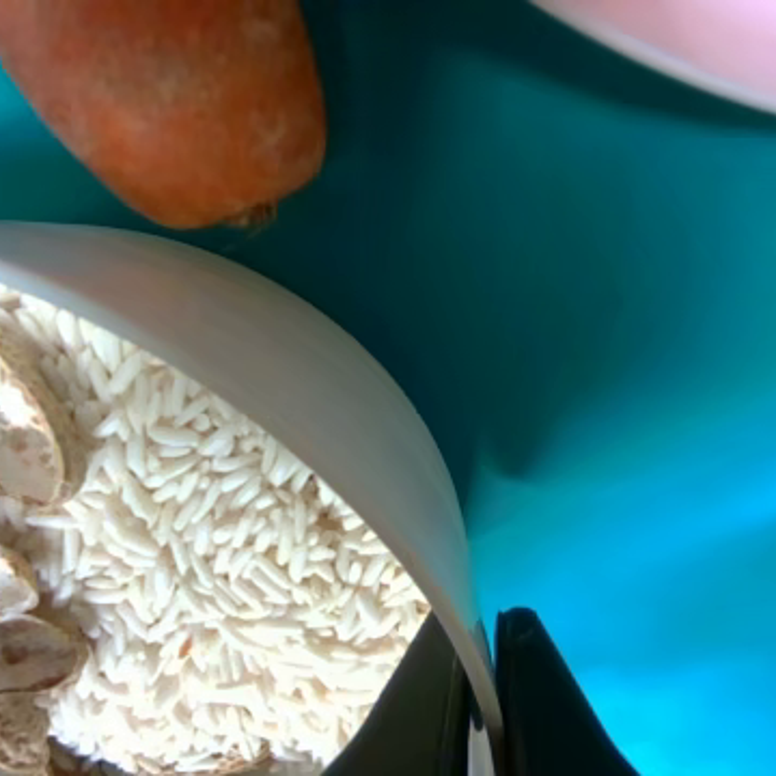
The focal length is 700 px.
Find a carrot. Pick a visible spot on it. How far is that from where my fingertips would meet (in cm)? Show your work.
Where the fingertips would meet: at (480, 638), depth ≈ 9.5 cm
Carrot: at (171, 87), depth ≈ 6.1 cm
Forward = object depth - fingertip depth = 6.1 - 9.5 = -3.4 cm
Right of the fingertips ≈ -2.7 cm
Down from the fingertips ≈ -6.1 cm
Distance = sqrt(forward^2 + right^2 + down^2) = sqrt((-3.4)^2 + (-2.7)^2 + (-6.1)^2) = 7.5 cm
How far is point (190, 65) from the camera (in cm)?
6.1
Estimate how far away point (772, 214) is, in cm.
9.3
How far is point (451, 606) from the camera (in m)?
0.076
